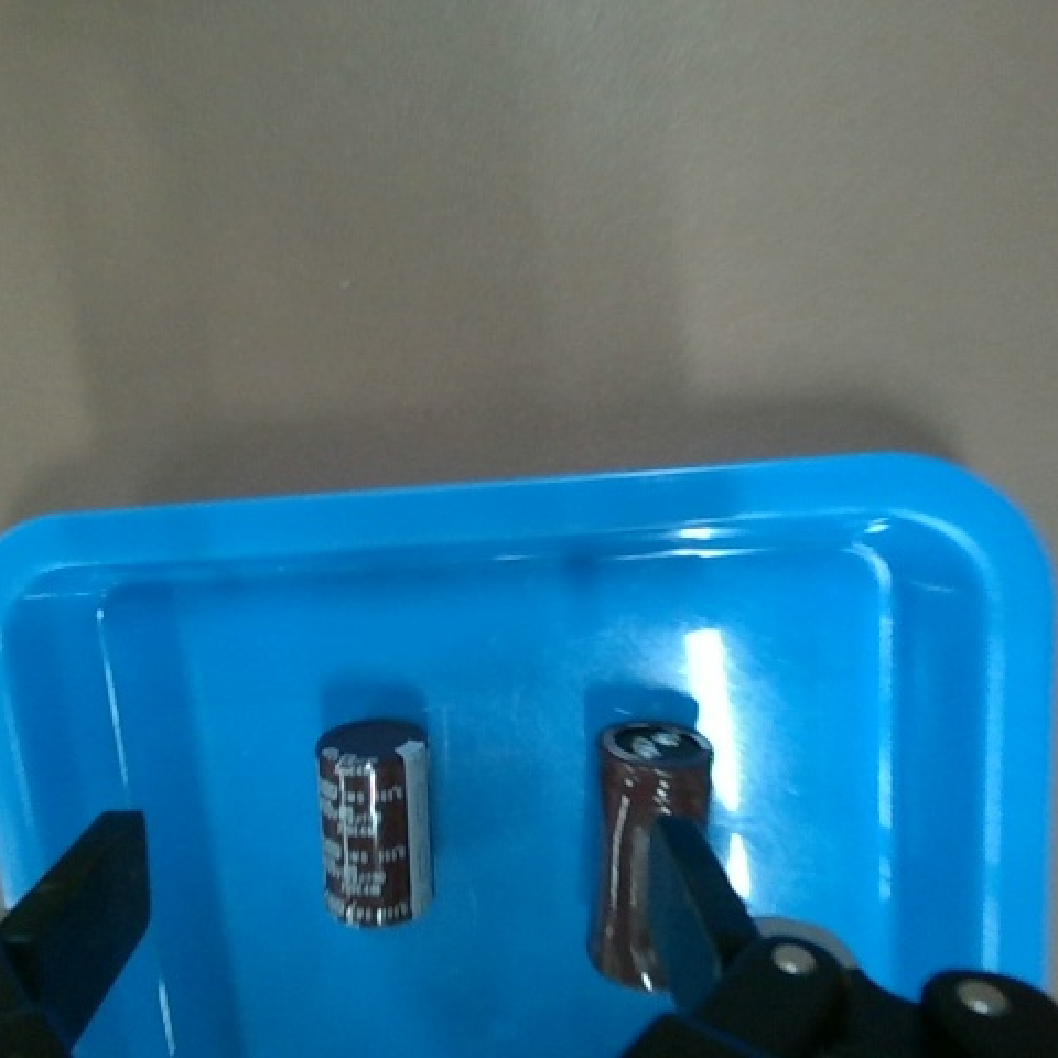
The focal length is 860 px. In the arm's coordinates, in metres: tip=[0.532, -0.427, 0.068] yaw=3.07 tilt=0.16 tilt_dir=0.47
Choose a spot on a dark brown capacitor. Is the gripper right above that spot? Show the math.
Dark brown capacitor: at (373, 799)
Going straight down, the gripper lands at: (450, 718)
Offset right in the picture ≈ -0.017 m
Offset up in the picture ≈ -0.011 m
Picture right, in the arm's axes = (cos(yaw), sin(yaw)) = (cos(3.07), sin(3.07)) = (-0.997, 0.072)
Picture up, in the arm's axes = (-sin(yaw), cos(yaw)) = (-0.072, -0.997)
Move = offset right × picture right + offset up × picture up = -0.017 × (-0.997, 0.072) + (-0.011) × (-0.072, -0.997) = (0.018, 0.010) m
Goal = tip + move = (0.532, -0.427) + (0.018, 0.010) = (0.550, -0.417) m
Distance to move = √(0.018² + 0.010²) = 0.021 m
Lined up (within 0.02 m)? 0.021 ≥ 0.02, so no
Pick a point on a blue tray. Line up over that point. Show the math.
Blue tray: at (849, 611)
Going straight down, the gripper lands at: (450, 718)
Offset right in the picture ≈ 0.103 m
Offset up in the picture ≈ 0.031 m
Picture right, in the arm's axes = (cos(yaw), sin(yaw)) = (cos(3.07), sin(3.07)) = (-0.997, 0.072)
Picture up, in the arm's axes = (-sin(yaw), cos(yaw)) = (-0.072, -0.997)
Move = offset right × picture right + offset up × picture up = 0.103 × (-0.997, 0.072) + 0.031 × (-0.072, -0.997) = (-0.105, -0.023) m
Goal = tip + move = (0.532, -0.427) + (-0.105, -0.023) = (0.427, -0.450) m
Distance to move = √((-0.105)² + (-0.023)²) = 0.107 m
Lined up to begin with (within 0.02 m)? 0.107 ≥ 0.02, so no
